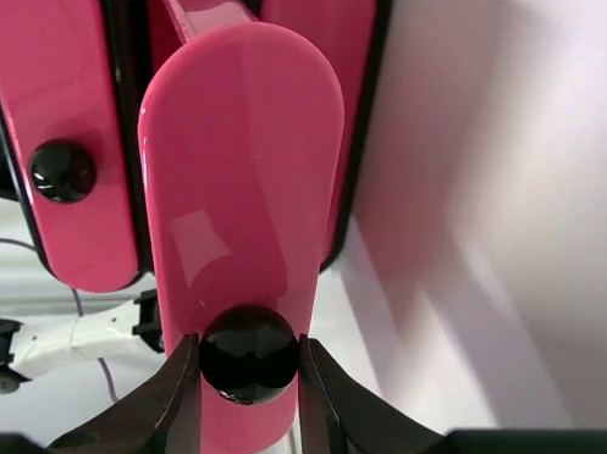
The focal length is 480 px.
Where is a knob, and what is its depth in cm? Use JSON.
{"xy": [61, 166], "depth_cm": 21.8}
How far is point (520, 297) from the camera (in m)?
0.133
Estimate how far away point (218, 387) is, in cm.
13.8
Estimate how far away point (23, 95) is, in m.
0.210
